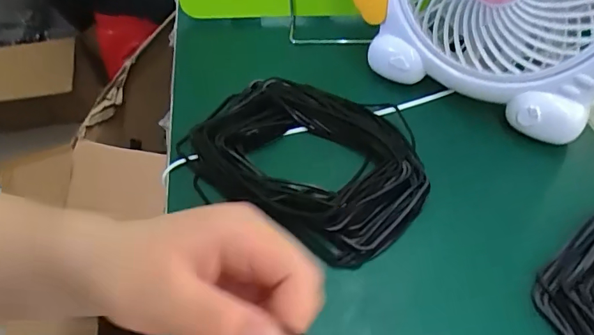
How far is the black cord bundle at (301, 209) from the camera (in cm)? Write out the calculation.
Endpoints: (209, 116), (414, 218)
True span ~ 20.7 cm
Apparent span = sqrt((414 - 209)**2 + (218 - 116)**2) = 229 px
Focal length ~ 450 px
Distance = focal length * true span / apparent span = 450 * 20.7 / 229 = 40.7 cm
